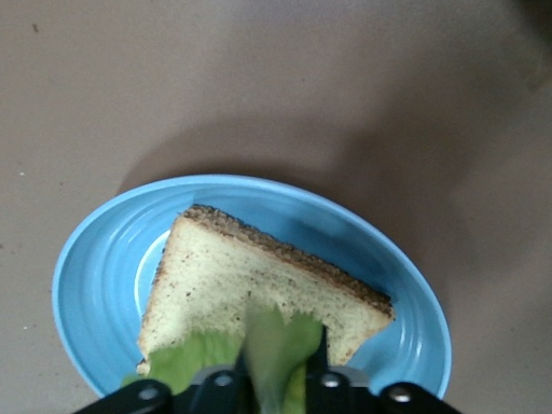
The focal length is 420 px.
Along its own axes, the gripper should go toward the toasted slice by 1.3in left and 1.1in up.
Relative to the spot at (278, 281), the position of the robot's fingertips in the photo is lower.
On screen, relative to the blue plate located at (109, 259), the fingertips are lower.
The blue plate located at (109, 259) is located 4.1in from the end effector's fingertips.
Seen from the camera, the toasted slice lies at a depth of 7.4in.
